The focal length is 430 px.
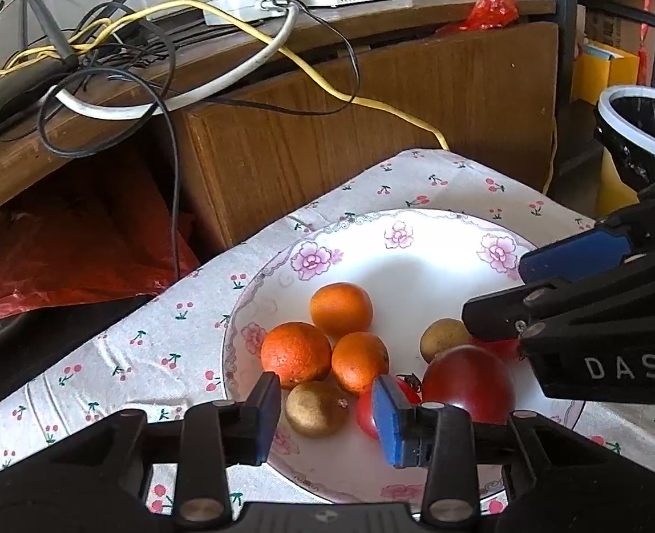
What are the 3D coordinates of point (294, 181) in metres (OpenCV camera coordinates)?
(-0.026, -0.066, 0.328)

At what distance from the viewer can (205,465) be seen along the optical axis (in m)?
0.072

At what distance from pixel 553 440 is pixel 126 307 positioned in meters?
0.313

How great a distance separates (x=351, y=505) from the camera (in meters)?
0.060

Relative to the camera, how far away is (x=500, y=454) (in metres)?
0.086

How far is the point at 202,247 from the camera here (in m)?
0.406

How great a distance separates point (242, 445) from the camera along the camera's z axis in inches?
3.93

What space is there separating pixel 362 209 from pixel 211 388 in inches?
6.64

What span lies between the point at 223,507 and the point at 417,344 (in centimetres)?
17.6

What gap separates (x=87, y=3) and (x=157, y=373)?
0.520 meters

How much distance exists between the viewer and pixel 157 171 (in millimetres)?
441

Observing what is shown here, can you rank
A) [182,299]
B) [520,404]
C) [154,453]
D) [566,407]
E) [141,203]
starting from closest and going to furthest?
1. [154,453]
2. [566,407]
3. [520,404]
4. [182,299]
5. [141,203]

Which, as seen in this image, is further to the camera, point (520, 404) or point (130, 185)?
point (130, 185)

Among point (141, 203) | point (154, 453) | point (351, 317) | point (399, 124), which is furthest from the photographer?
point (141, 203)

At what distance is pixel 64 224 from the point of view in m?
0.319

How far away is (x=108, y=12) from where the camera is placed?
0.366 meters

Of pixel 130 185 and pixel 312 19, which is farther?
pixel 130 185

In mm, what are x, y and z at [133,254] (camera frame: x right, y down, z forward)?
(-184, -13, 375)

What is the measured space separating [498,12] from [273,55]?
0.230m

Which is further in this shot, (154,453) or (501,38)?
(501,38)

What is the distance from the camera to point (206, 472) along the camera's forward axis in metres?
0.070

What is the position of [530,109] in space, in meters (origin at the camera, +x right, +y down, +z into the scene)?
(0.240, -0.187, 0.440)

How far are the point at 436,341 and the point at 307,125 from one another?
0.192 metres
